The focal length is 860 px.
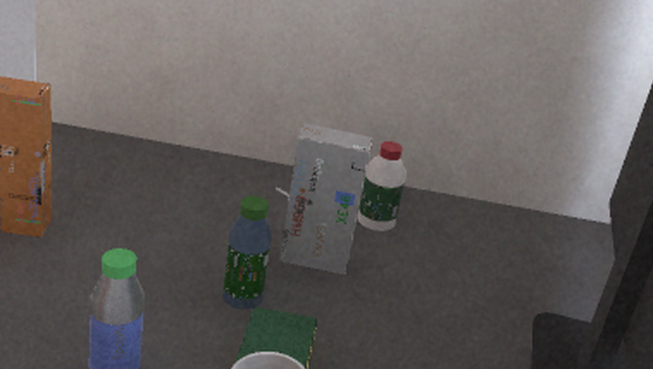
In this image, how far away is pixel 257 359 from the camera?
79.0 cm

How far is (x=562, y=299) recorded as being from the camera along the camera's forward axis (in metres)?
1.114

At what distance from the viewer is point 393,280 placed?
1099 mm

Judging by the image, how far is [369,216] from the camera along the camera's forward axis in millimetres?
1186

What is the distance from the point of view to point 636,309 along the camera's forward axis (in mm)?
880

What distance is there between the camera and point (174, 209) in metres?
1.167

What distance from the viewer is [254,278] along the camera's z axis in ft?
3.249

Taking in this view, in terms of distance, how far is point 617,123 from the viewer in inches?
48.06

